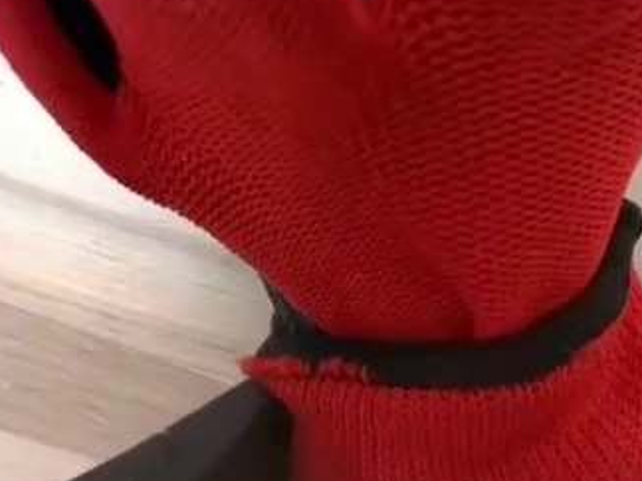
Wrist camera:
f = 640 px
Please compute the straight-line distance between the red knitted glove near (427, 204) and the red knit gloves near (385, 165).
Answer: 0.6 cm
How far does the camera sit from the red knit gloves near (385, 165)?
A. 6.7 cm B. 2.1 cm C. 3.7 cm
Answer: A
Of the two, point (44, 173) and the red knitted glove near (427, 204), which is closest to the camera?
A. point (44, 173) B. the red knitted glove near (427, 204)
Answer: B
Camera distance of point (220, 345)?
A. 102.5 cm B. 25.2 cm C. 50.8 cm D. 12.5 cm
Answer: D
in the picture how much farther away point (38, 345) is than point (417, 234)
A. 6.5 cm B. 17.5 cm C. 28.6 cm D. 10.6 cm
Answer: A
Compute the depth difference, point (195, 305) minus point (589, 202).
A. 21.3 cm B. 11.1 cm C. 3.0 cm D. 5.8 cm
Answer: D
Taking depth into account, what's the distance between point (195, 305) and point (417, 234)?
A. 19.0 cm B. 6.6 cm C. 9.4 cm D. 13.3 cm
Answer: B
